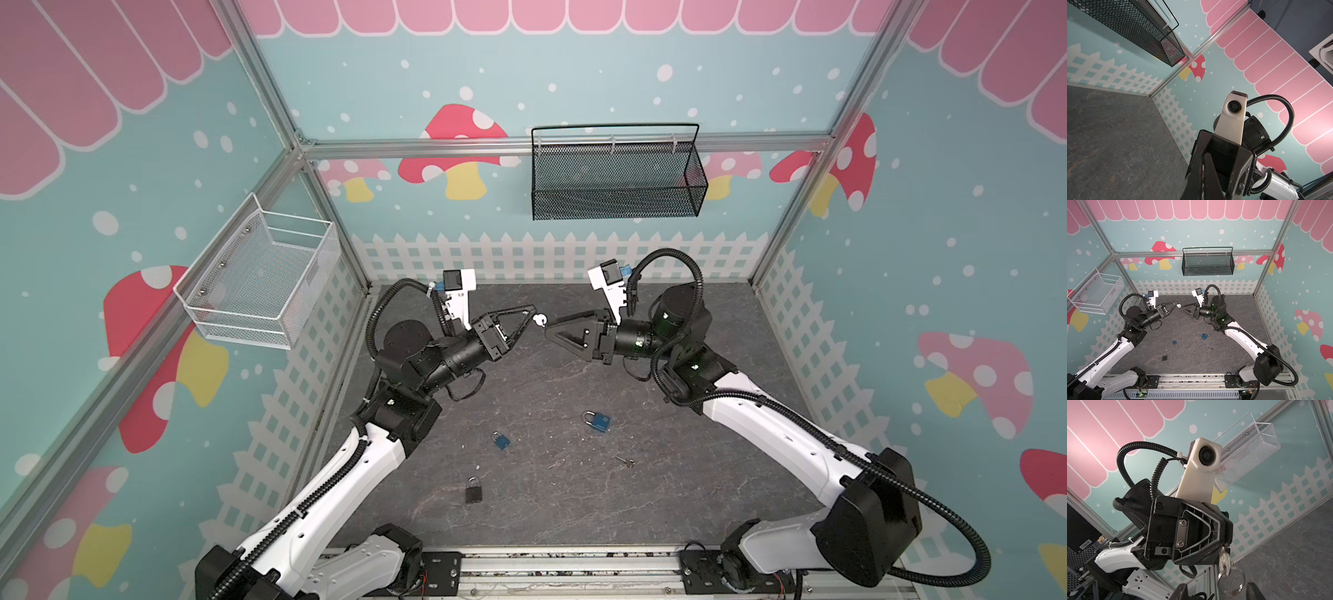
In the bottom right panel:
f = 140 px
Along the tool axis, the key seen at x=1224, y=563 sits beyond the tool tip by 0.025 metres.
